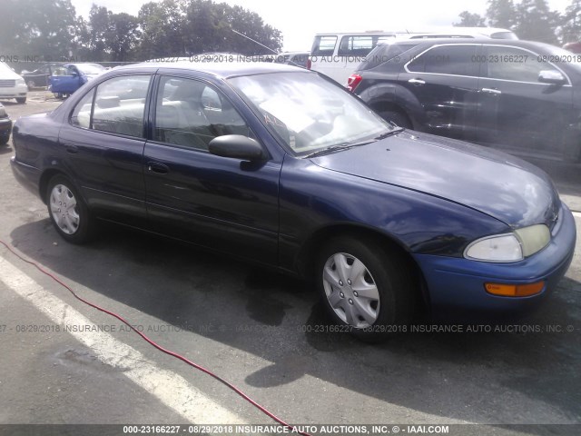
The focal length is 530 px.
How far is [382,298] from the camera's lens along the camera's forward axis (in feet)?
9.52

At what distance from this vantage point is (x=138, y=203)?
4.00 metres

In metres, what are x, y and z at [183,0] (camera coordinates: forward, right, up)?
(31.33, -6.29, 12.82)

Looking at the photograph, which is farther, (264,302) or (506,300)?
(264,302)

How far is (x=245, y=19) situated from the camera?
135 ft

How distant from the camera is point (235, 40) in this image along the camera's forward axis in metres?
34.0

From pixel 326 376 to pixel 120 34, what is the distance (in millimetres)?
47264

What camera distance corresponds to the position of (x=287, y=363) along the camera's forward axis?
115 inches

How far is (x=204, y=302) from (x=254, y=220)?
749mm

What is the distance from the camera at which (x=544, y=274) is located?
2.70 metres

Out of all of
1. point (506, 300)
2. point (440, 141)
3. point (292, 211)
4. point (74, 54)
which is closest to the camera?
point (506, 300)

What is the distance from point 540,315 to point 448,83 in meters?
4.41

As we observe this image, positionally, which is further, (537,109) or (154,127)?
(537,109)

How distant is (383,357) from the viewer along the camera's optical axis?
2.96 metres

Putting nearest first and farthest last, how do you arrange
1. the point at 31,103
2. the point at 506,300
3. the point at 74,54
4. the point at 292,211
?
1. the point at 506,300
2. the point at 292,211
3. the point at 31,103
4. the point at 74,54

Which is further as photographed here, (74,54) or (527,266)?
(74,54)

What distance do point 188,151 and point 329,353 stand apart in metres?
1.66

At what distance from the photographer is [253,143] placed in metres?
3.25

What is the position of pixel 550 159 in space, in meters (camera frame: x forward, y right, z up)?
(6.21, 3.04, 0.68)

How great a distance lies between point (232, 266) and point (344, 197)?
61.7 inches

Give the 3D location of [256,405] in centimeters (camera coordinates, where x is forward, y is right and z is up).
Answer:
(260, -17, -92)

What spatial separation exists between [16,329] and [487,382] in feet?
9.27

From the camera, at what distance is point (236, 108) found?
3471 millimetres
